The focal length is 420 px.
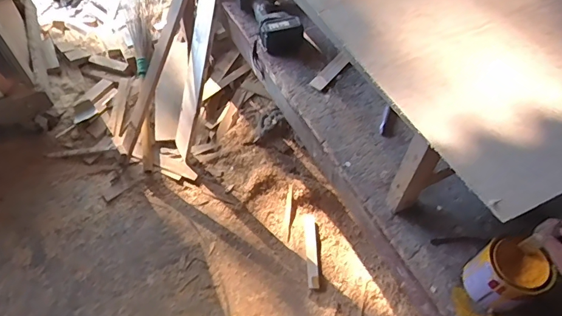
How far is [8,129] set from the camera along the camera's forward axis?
2007mm

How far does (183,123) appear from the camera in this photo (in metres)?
1.890

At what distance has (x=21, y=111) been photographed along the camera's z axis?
6.424 feet

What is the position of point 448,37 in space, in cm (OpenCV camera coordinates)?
(22.1, -15.9, 56.1)

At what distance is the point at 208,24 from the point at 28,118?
3.674 feet

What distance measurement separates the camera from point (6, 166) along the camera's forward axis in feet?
6.485

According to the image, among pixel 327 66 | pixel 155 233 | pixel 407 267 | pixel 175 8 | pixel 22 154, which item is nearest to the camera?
pixel 407 267

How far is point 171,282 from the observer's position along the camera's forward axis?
164.2cm

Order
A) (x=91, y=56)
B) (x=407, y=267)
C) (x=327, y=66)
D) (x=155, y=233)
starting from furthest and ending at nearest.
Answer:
(x=91, y=56)
(x=155, y=233)
(x=327, y=66)
(x=407, y=267)

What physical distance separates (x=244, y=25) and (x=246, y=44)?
0.055 metres

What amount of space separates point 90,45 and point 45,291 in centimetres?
143.5

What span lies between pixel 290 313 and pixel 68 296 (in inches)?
34.08

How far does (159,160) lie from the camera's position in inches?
76.64

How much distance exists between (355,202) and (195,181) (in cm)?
110.0

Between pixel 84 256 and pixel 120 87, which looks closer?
pixel 84 256

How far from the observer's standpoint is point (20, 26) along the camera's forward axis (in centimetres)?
203.4

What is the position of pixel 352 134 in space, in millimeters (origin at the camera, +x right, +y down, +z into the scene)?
(176, -58, 1041)

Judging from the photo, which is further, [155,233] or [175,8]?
[155,233]

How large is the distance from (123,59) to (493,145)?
2.255 metres

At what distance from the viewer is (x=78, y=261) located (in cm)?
172.2

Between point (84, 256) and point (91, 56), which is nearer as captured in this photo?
point (84, 256)

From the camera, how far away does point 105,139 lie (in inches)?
81.15

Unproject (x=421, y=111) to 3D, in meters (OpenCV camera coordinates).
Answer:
(0.161, -0.053, 0.487)
